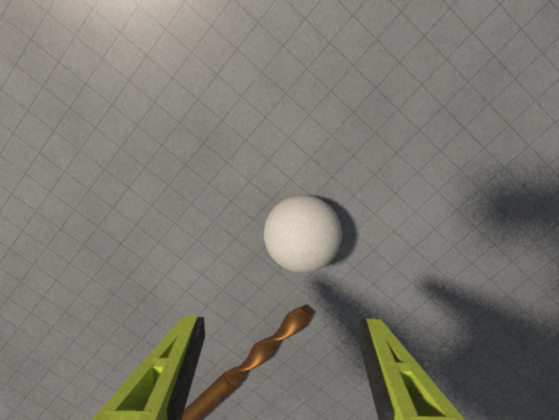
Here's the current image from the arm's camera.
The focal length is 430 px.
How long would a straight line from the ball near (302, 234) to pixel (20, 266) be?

0.176 metres

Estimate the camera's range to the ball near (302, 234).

0.200 metres

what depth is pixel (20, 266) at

0.256 metres

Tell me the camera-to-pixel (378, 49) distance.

0.206 metres

